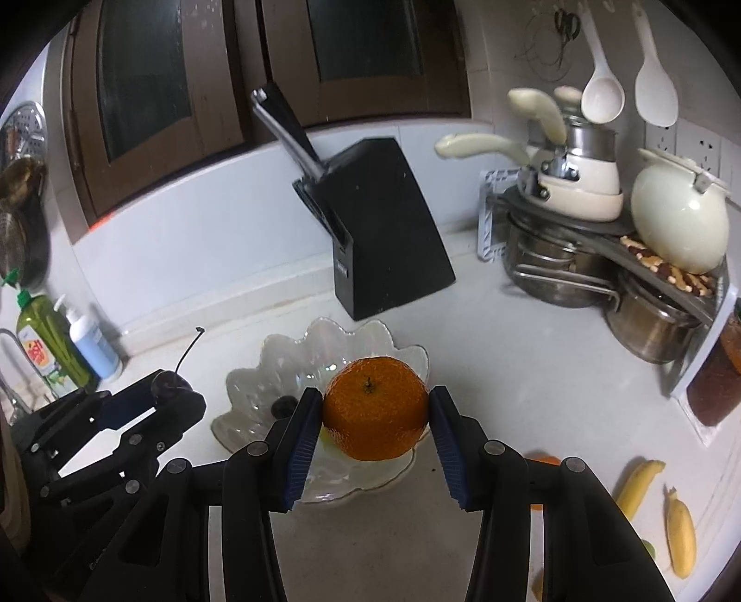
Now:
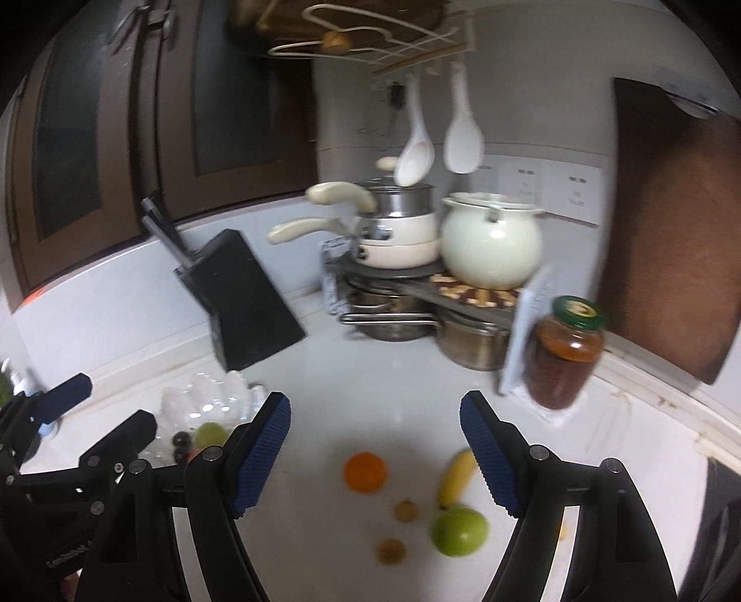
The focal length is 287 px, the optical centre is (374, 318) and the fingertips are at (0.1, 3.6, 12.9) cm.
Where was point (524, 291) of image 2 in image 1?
[727, 284]
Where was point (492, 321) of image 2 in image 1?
[686, 308]
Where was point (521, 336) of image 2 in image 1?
[716, 336]
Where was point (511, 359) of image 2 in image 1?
[696, 359]
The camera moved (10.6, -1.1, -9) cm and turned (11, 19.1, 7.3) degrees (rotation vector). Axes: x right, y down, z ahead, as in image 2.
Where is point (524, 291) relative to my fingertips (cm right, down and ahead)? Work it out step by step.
In image 1: (727, 284)
Lens distortion: too large to triangulate
Estimated depth ≈ 29.3 cm
Right of the camera ≈ 17.0 cm
Down from the camera ≈ -3.1 cm
Offset = (right, down, depth) - fingertips = (17.0, -3.1, 29.3) - (0.1, 3.6, 12.9) = (16.9, -6.7, 16.4) cm
If I closed now, would that point be between the fingertips? no
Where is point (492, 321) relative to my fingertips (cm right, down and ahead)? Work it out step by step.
In image 1: (686, 308)
Lens distortion: too large to triangulate
Estimated depth ≈ 34.4 cm
Right of the camera ≈ 15.0 cm
Down from the camera ≈ 0.3 cm
Offset = (right, down, depth) - fingertips = (15.0, 0.3, 34.4) - (0.1, 3.6, 12.9) = (14.9, -3.3, 21.5) cm
If I closed now, would that point be between the fingertips? no
